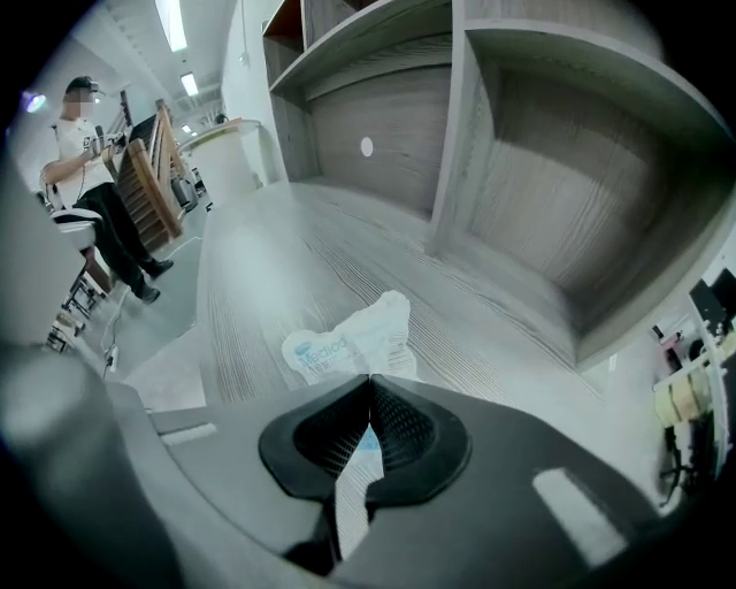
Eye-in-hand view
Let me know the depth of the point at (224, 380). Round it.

About 13 cm.

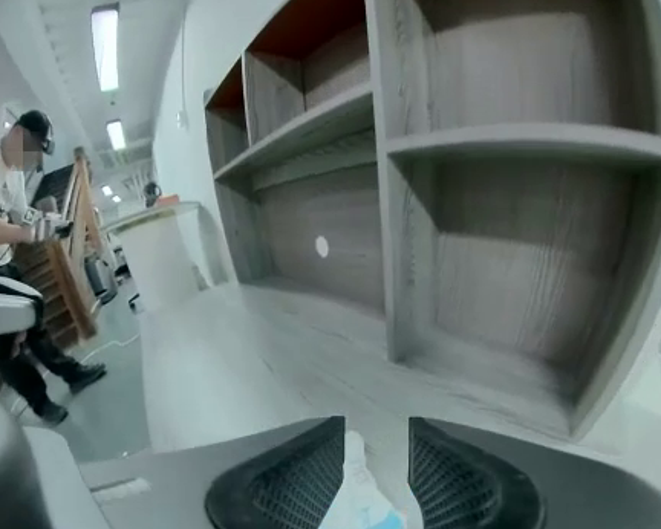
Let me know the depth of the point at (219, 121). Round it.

About 64 cm.

